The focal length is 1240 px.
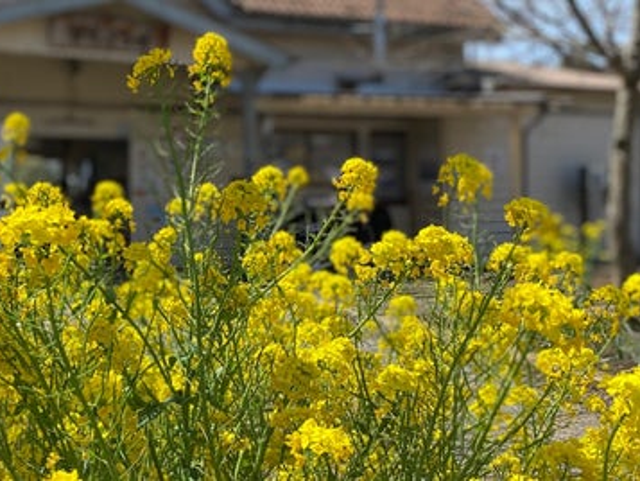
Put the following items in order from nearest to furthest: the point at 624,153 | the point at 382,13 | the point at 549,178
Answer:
1. the point at 624,153
2. the point at 382,13
3. the point at 549,178

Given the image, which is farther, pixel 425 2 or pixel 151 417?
pixel 425 2

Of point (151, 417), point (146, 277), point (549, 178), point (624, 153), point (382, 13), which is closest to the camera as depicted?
point (151, 417)

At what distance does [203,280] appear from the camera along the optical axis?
84.1 inches

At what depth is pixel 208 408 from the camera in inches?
82.0

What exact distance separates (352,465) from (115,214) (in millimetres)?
735

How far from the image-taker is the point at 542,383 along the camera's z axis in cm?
293

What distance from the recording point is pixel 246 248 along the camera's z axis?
2287mm

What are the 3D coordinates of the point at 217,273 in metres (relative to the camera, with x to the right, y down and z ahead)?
(-0.18, 0.06, 2.20)

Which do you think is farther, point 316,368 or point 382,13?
point 382,13

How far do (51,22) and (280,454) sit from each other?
31.2 ft

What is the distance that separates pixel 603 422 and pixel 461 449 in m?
0.26

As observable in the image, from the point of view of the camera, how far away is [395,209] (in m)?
14.9

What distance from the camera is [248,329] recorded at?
2348 mm

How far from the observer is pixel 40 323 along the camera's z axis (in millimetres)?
2131

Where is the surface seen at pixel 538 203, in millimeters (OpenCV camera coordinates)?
(409, -69, 2389)

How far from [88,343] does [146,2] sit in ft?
31.1

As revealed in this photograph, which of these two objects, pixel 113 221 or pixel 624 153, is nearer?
pixel 113 221

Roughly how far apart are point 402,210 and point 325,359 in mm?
11801

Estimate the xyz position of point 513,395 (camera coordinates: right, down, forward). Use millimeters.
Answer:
(370, 298, 2436)

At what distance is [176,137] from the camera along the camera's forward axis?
257cm

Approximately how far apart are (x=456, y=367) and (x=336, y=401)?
0.22 m

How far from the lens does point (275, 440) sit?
2163 millimetres
